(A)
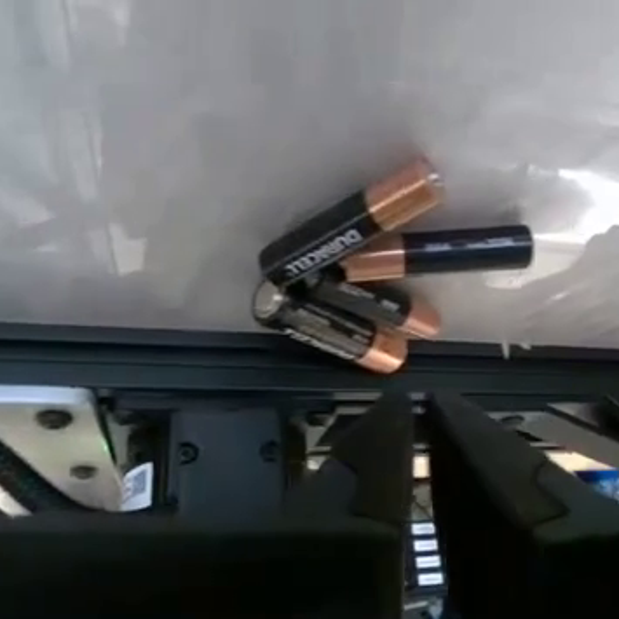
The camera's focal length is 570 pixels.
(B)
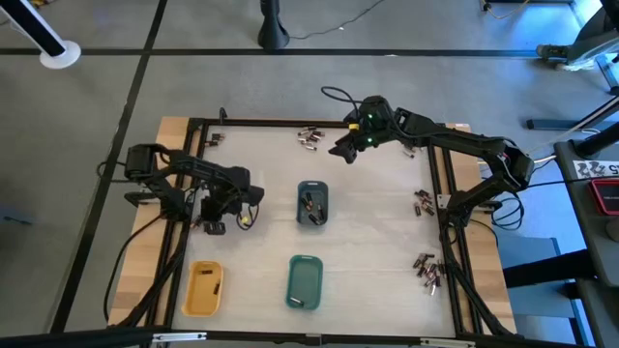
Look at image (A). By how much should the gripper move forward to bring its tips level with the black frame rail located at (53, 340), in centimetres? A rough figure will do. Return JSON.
{"estimate_cm": 5}

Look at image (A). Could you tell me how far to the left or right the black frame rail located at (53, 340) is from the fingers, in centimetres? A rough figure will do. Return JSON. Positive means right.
{"right_cm": -9}

